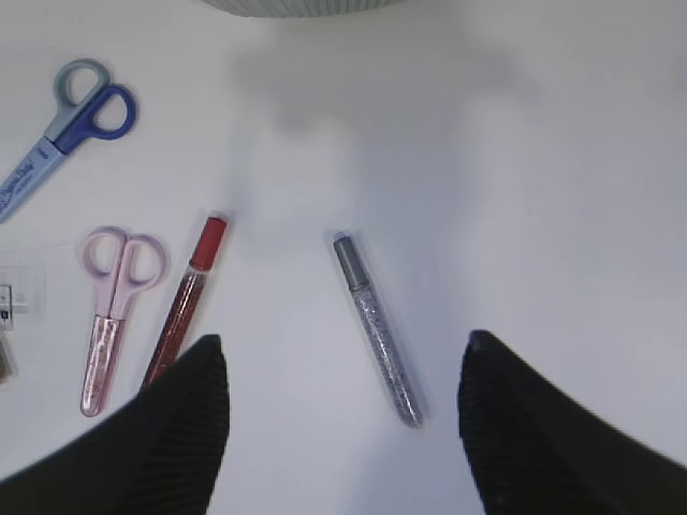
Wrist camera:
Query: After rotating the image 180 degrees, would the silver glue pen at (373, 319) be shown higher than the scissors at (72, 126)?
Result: Yes
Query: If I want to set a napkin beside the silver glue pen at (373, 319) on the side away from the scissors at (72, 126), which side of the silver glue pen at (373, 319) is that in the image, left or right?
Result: Right
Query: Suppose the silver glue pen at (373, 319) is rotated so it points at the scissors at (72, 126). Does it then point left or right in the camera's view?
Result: Left
